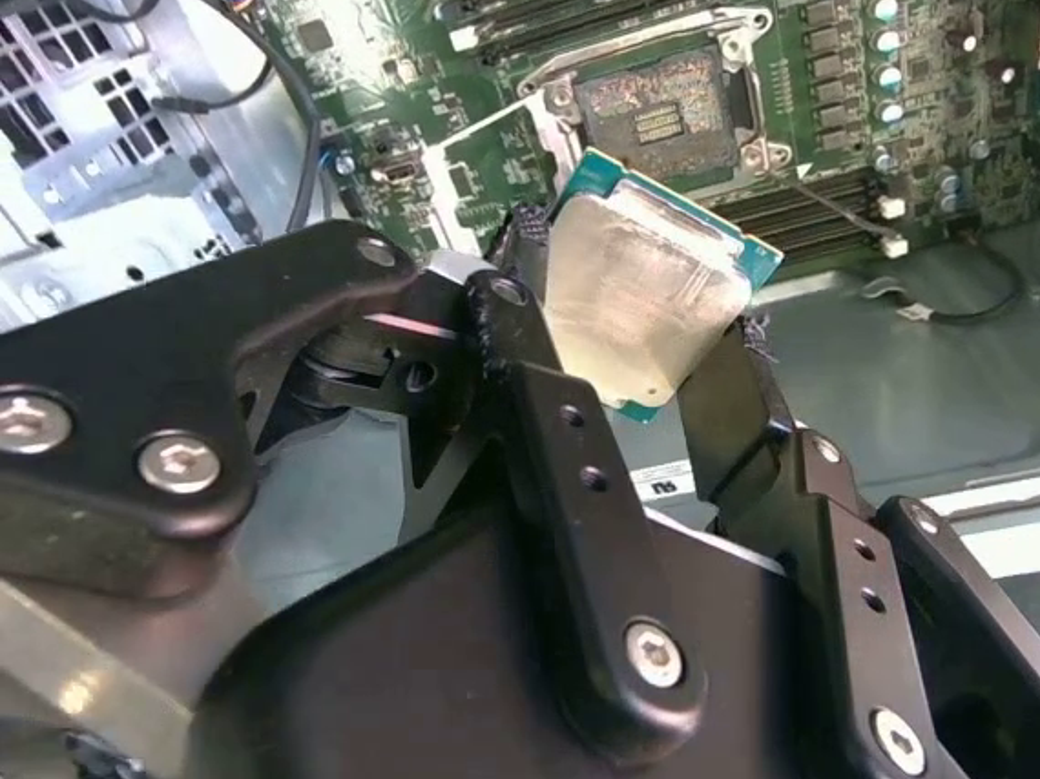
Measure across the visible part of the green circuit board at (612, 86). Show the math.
True size ~ 29.3 cm
Endpoints: (314, 86), (1039, 86)
Apparent size = 1039 - 314 = 725 px
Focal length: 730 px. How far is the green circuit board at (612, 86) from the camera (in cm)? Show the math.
Depth = focal length * true size / apparent size = 730 * 29.3 / 725 = 29.5 cm
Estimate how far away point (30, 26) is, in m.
0.256
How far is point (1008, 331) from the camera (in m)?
0.278
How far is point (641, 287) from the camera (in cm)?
14.4
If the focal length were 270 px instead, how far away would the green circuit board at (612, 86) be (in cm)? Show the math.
Depth = focal length * true size / apparent size = 270 * 29.3 / 725 = 10.9 cm
